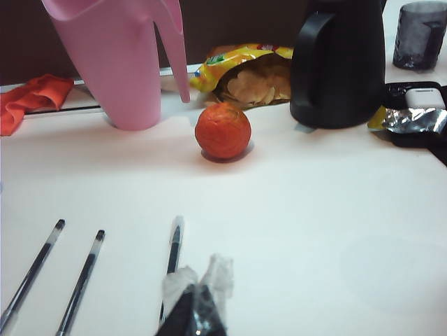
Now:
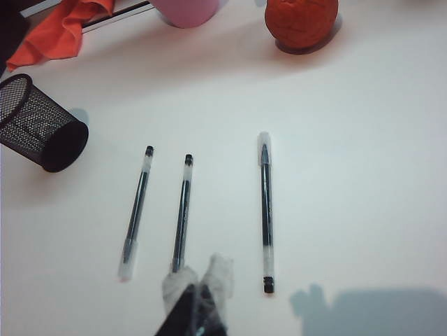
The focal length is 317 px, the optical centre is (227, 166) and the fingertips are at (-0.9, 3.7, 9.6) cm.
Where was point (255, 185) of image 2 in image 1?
[162, 261]
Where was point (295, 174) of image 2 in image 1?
[202, 254]
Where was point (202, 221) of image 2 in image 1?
[100, 292]
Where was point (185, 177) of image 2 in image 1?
[92, 251]
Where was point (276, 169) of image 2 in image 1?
[185, 248]
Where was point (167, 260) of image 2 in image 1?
[50, 335]
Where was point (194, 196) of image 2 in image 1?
[97, 269]
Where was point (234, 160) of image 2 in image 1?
[146, 238]
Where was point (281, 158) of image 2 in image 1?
[191, 239]
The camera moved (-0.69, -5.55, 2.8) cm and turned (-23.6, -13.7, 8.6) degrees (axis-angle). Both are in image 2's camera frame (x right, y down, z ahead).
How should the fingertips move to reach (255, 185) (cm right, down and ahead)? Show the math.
Match in image 1: (162, 261)
Lens distortion: small
Corrected for the turn = (162, 261) rotated by (23.6, 13.7, -8.6) degrees = (245, 130)
Parallax in y = 130 - 185 = -55 px
Pixels from centre = 130 - 166 = -36 px
Depth = (focal length · move down - pixels from centre · move ahead) / parallax = (317 · (-5.55) - (-36) · 2.8) / (-55) = (-1759.35 - (-100.8)) / (-55) = -1658.55 / (-55) = 30.2 cm
Right of the camera = (x - centre x) · depth / focal length = (255 - 227) · 30.2 / 317 = 2.7 cm
Down from the camera = (y - centre y) · depth / focal length = (185 - 166) · 30.2 / 317 = 1.8 cm
Offset = (right, down, depth) - fingertips = (2.7, 1.8, 30.2) - (-0.9, 3.7, 9.6) = (3.6, -1.9, 20.6) cm
Would the fingertips close on that exact spot? no
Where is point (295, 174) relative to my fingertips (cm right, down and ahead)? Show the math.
Match in image 1: (202, 254)
Lens distortion: small
Corrected for the turn = (202, 254) rotated by (23.6, 13.7, -8.6) degrees = (282, 118)
Parallax in y = 118 - 174 = -56 px
Pixels from centre = 118 - 166 = -48 px
Depth = (focal length · move down - pixels from centre · move ahead) / parallax = (317 · (-5.55) - (-48) · 2.8) / (-56) = (-1759.35 - (-134.4)) / (-56) = -1624.95 / (-56) = 29.0 cm
Right of the camera = (x - centre x) · depth / focal length = (295 - 227) · 29.0 / 317 = 6.2 cm
Down from the camera = (y - centre y) · depth / focal length = (174 - 166) · 29.0 / 317 = 0.7 cm
Offset = (right, down, depth) - fingertips = (6.2, 0.7, 29.0) - (-0.9, 3.7, 9.6) = (7.1, -3.0, 19.4) cm
Would the fingertips close on that exact spot? no
